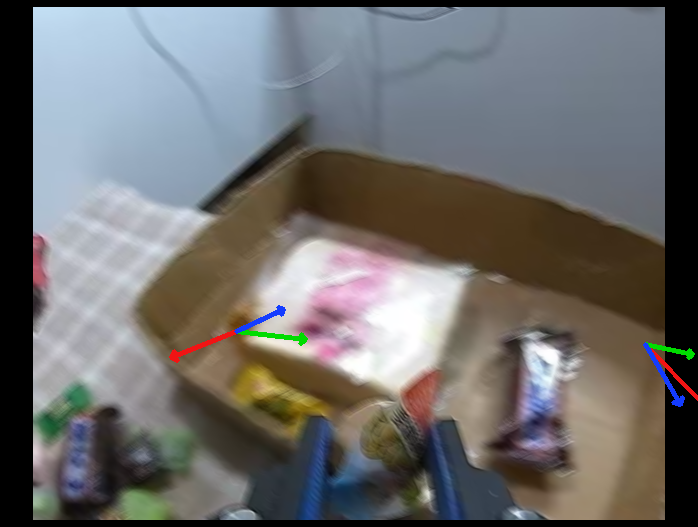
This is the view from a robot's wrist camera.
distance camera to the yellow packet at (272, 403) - 22.1 cm
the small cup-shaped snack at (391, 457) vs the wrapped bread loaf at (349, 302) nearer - the small cup-shaped snack
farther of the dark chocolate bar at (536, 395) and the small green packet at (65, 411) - the small green packet
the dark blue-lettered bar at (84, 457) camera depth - 21.8 cm
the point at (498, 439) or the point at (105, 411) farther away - the point at (105, 411)
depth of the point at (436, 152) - 71.5 cm
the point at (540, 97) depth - 56.4 cm
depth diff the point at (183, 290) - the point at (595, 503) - 8.5 cm
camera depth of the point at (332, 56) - 69.9 cm
